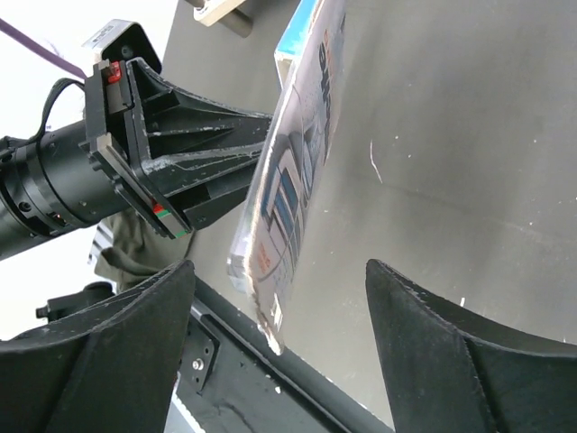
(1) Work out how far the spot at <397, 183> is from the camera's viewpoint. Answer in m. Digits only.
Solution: 0.299
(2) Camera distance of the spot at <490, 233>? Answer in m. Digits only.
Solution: 0.250
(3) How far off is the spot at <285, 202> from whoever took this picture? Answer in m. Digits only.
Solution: 0.136
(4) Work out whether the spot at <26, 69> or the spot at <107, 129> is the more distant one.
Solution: spot at <26, 69>
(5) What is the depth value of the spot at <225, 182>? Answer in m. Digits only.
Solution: 0.191
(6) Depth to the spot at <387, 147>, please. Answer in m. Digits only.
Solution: 0.308
